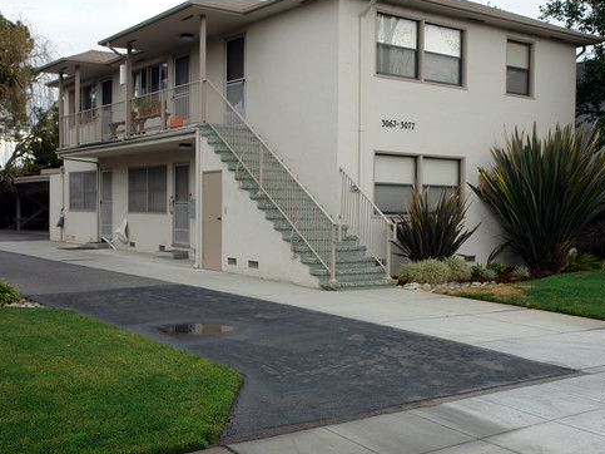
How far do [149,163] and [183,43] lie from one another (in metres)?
3.75

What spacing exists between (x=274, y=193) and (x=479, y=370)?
831 centimetres

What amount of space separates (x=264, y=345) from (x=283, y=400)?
2.02 m

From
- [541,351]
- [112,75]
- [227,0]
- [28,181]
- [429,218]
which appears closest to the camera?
[541,351]

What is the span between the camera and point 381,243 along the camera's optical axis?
14.7 metres

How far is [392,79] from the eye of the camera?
14824 mm

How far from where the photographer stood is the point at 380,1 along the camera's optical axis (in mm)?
14558

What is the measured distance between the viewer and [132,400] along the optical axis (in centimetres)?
522

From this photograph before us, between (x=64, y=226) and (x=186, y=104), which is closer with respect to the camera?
(x=186, y=104)

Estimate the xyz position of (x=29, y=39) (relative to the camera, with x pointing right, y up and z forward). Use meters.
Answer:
(-13.67, 9.38, 33.79)

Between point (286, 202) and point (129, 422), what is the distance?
31.9 feet

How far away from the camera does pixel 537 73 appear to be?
17349 millimetres

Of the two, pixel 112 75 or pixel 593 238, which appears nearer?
pixel 593 238

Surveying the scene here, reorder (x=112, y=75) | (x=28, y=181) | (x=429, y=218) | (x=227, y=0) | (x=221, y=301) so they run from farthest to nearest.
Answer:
(x=28, y=181), (x=112, y=75), (x=227, y=0), (x=429, y=218), (x=221, y=301)

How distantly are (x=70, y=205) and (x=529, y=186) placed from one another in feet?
55.0

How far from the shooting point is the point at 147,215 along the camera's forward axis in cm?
2016

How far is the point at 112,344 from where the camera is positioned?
714 cm

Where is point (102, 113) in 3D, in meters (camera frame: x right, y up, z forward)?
(-6.34, 3.59, 21.38)

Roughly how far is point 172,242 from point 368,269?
7.56 meters

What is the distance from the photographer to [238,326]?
8689 millimetres

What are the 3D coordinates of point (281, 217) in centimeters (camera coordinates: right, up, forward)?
(-43, 19, 1371)

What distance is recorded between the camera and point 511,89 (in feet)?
55.9

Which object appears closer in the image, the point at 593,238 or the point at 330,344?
the point at 330,344
